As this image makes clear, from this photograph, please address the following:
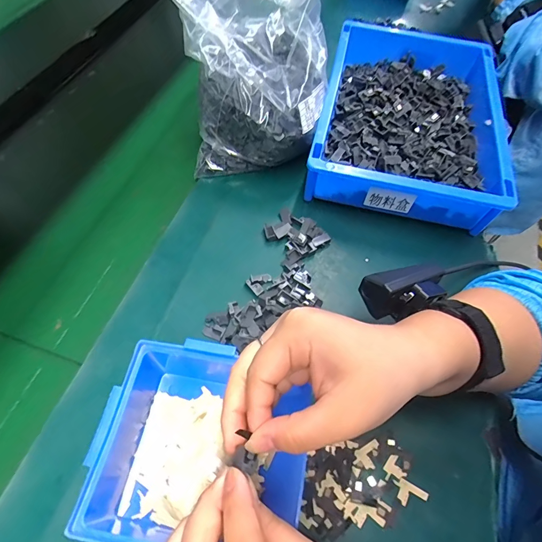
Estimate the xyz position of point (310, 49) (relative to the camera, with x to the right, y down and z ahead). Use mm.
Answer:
(43, -245, 387)

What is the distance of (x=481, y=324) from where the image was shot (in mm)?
241

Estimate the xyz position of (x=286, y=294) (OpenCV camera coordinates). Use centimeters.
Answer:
(1.5, 2.4, 34.7)

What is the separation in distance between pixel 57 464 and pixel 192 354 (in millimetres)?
136

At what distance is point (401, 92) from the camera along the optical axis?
47.1 centimetres

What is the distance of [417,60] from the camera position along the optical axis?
0.500m

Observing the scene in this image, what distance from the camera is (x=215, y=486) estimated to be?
0.181 metres

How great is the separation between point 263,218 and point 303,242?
0.199 ft

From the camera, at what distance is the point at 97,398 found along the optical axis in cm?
29.8

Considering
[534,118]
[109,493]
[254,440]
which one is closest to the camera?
[254,440]

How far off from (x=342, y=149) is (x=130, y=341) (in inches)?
12.39

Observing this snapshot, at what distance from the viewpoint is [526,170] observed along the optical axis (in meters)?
0.666

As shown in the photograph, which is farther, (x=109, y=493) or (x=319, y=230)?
(x=319, y=230)

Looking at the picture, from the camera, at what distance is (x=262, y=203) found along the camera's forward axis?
42.2cm

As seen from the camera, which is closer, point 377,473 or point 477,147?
point 377,473

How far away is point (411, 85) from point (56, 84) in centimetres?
54.6

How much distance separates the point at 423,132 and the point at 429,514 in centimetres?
40.8

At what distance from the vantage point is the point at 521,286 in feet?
0.932

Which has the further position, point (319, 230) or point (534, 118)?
point (534, 118)

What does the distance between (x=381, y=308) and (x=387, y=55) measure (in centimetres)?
43.4

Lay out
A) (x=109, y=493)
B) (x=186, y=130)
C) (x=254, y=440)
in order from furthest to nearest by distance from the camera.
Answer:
(x=186, y=130) > (x=109, y=493) > (x=254, y=440)

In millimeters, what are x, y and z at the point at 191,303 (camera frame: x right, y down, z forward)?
(-80, 33, 352)

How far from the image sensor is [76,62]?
582 millimetres
